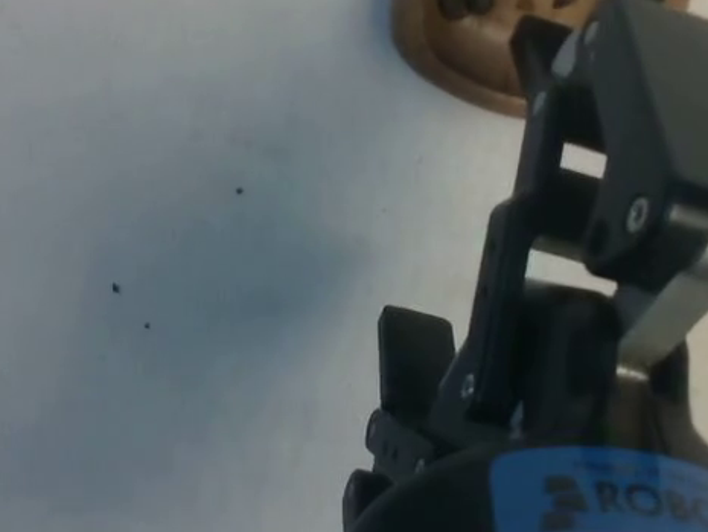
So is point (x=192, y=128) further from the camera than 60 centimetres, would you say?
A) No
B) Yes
A
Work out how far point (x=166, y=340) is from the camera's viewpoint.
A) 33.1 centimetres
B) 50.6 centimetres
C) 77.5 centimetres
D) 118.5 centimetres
A
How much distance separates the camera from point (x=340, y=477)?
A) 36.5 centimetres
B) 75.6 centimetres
A
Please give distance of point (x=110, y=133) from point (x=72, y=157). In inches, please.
0.6 inches
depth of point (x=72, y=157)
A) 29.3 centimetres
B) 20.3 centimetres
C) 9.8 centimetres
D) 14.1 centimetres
A
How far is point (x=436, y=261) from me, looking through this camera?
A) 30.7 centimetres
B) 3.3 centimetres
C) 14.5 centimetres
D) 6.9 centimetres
A
